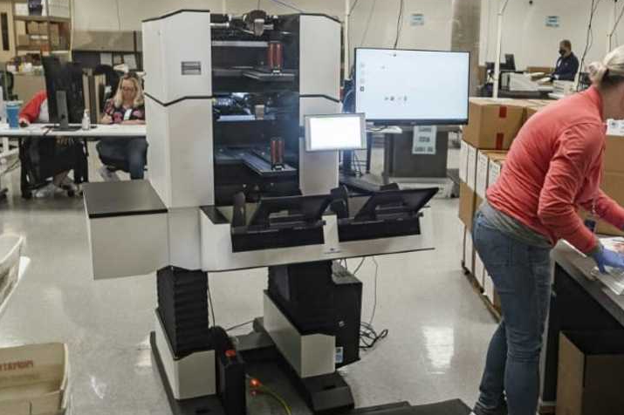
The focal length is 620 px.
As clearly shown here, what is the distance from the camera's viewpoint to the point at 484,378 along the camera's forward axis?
2298mm

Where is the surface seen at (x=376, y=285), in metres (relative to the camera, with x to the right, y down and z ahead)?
(0.39, 0.46, 3.70)

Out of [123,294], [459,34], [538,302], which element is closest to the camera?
[538,302]

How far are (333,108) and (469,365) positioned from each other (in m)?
1.33

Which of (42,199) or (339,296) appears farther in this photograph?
(42,199)

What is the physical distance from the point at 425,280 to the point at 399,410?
4.69 ft

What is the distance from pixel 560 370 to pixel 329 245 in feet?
3.16

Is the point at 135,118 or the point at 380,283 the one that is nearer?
the point at 380,283

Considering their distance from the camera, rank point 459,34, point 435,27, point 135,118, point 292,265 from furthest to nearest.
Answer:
point 435,27 > point 459,34 > point 135,118 > point 292,265

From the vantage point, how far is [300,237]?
2.15 metres

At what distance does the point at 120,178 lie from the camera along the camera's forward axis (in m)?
6.33

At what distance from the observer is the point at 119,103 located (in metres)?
5.63

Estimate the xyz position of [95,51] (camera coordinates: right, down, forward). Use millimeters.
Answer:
(-3434, -2491, 10161)

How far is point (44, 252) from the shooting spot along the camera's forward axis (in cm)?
431

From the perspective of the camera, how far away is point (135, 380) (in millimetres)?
2716

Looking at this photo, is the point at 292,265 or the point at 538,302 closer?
the point at 538,302

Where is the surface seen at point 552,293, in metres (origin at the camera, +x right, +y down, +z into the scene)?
(0.89, 0.32, 2.24)

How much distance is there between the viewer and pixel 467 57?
314 centimetres

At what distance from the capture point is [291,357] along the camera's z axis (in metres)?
2.64

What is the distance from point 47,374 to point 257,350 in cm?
108

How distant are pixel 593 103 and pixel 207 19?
1254mm

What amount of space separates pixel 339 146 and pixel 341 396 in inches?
38.7

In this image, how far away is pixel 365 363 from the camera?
2815 mm
